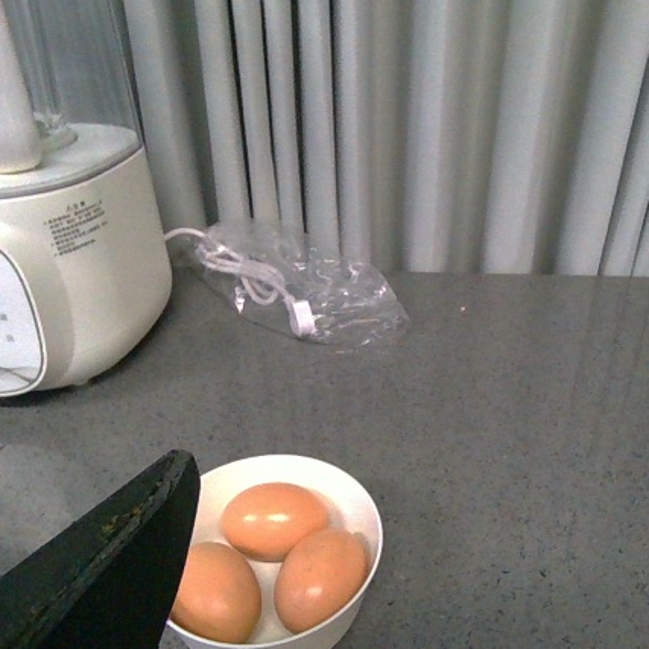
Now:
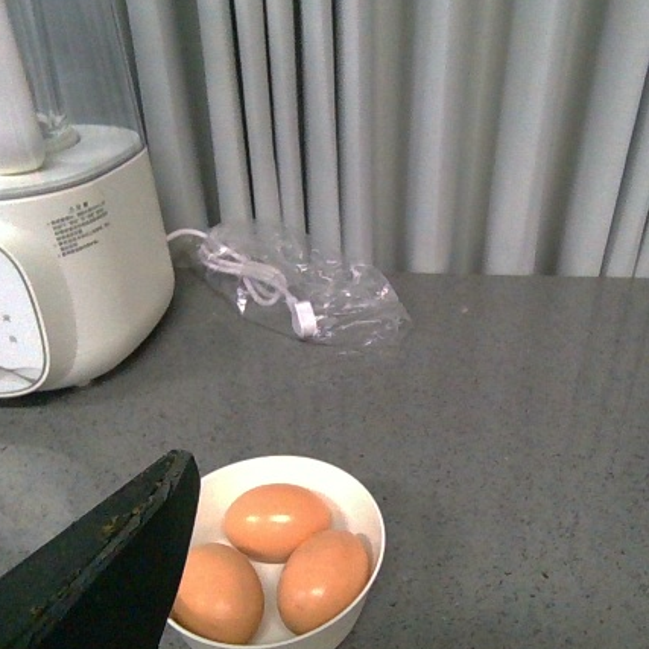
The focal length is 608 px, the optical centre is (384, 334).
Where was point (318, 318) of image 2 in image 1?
[316, 317]
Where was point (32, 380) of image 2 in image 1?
[29, 380]
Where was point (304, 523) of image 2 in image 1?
[302, 522]
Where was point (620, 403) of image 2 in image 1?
[618, 402]
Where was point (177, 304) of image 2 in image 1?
[174, 303]
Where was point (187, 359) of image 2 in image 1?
[185, 358]
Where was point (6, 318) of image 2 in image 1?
[3, 317]
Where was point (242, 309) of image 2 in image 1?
[240, 308]
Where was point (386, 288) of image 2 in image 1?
[384, 286]
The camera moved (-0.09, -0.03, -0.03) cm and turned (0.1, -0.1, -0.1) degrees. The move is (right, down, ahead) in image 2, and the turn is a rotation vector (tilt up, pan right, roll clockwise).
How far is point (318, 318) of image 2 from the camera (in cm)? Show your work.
Same point in image 1: (316, 317)
Lens distortion: small
Without the rotation = (316, 317) rotated by (-0.1, 0.1, 0.1) degrees = (317, 318)
Parallax in x = 317 - 318 = -1 px, too small to triangulate
Depth ≈ 55.6 cm
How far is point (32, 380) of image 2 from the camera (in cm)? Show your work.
Same point in image 1: (29, 380)
Lens distortion: small
Without the rotation = (29, 380) rotated by (-0.1, 0.1, 0.1) degrees = (30, 380)
Parallax in x = 30 - 32 = -2 px, too small to triangulate
Depth ≈ 43.5 cm
